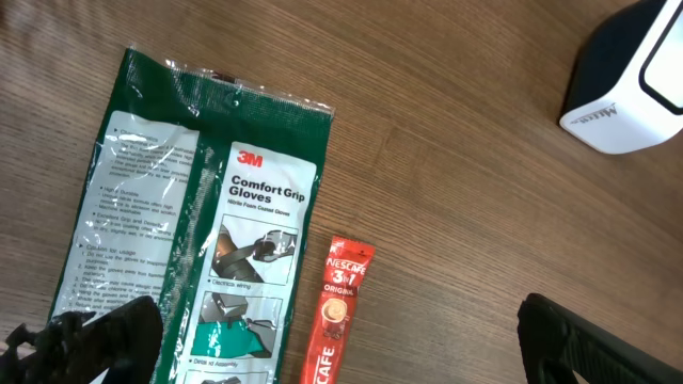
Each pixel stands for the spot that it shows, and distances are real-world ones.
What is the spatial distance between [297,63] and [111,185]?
144mm

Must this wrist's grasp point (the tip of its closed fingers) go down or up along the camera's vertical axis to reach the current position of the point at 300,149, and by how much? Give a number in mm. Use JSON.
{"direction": "up", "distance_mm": 64}

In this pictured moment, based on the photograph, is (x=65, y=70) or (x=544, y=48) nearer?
(x=65, y=70)

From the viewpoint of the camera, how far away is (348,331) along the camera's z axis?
0.801ft

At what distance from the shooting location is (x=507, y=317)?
12.00 inches

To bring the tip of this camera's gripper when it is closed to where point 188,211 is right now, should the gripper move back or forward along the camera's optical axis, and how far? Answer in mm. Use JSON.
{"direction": "forward", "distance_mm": 112}

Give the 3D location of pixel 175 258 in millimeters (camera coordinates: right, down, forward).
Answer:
(-99, 39, 204)

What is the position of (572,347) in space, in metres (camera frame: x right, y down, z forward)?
(0.048, 0.032, 0.071)

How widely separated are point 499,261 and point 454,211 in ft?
0.215

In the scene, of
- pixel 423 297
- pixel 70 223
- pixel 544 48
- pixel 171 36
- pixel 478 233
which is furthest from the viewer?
pixel 544 48

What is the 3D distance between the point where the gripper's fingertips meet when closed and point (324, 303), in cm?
14.9

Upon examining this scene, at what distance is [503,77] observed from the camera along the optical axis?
316 mm

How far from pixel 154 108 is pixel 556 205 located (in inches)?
13.74

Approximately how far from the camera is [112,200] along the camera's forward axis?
19.6 centimetres

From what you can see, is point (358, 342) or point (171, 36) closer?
point (171, 36)

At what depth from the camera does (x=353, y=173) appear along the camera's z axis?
262 millimetres

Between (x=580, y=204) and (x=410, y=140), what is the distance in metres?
0.200

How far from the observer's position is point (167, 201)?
20.5 cm

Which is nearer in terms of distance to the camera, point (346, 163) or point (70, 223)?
point (70, 223)

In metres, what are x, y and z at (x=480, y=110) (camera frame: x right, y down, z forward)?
(0.122, -0.073, 0.305)

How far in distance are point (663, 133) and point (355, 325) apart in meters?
0.316

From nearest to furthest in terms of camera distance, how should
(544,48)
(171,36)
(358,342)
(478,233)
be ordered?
(171,36)
(358,342)
(478,233)
(544,48)

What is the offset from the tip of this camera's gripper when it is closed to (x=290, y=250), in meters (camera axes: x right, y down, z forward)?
(-0.034, 0.004, 0.135)

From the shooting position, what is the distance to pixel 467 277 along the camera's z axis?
29.3 cm

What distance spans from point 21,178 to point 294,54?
18.1cm

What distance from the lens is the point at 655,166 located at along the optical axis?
0.384 meters

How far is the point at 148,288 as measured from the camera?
199mm
